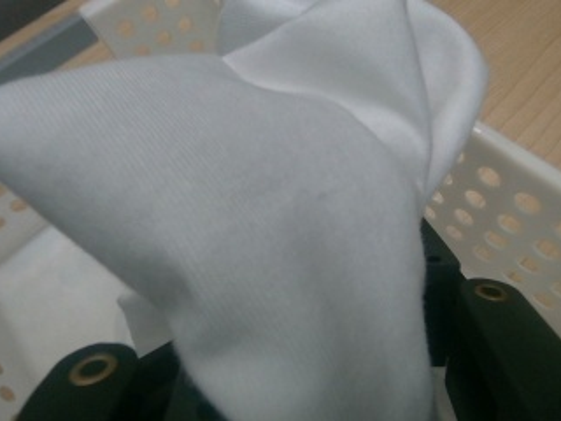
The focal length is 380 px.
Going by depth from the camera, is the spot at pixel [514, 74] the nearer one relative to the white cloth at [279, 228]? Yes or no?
no
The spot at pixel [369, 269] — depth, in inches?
approximately 2.5 in
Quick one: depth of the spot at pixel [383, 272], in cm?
approximately 6.4 cm
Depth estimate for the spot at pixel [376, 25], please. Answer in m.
approximately 0.070 m
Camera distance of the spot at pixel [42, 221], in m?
approximately 0.233 m
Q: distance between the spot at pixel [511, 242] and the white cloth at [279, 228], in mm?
approximately 124 mm
